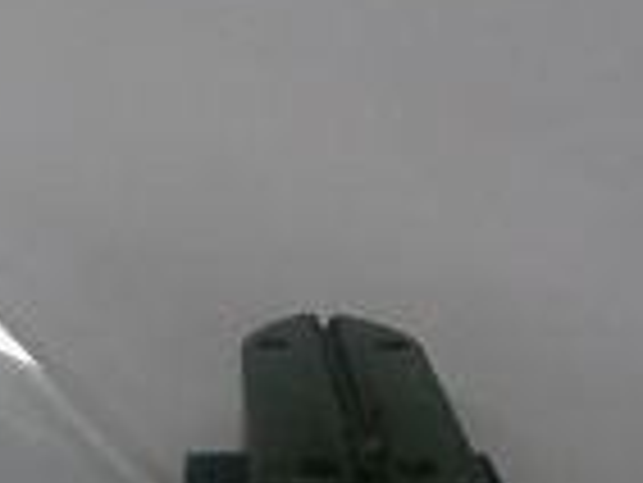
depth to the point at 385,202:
13.9cm.
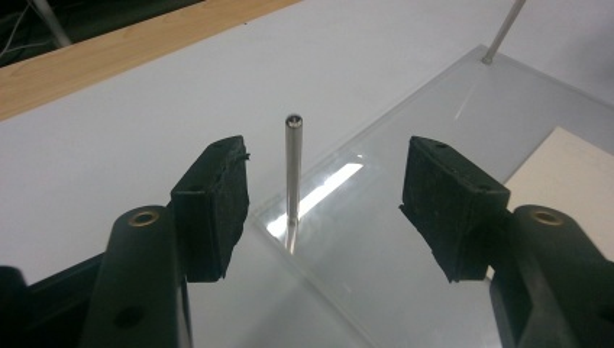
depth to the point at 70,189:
16.8cm.
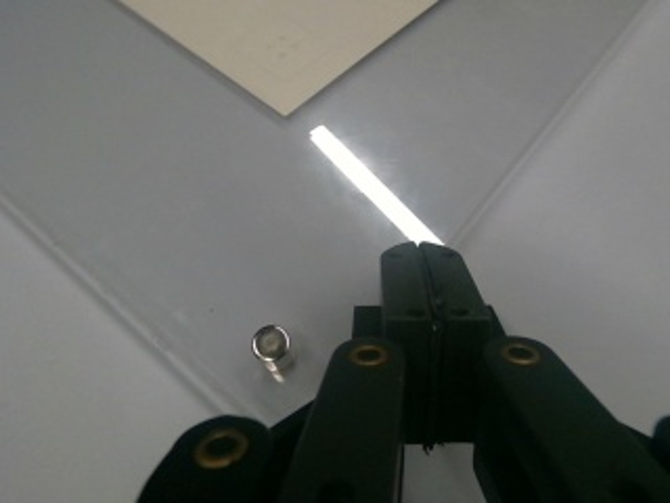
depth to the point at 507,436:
6.1cm.
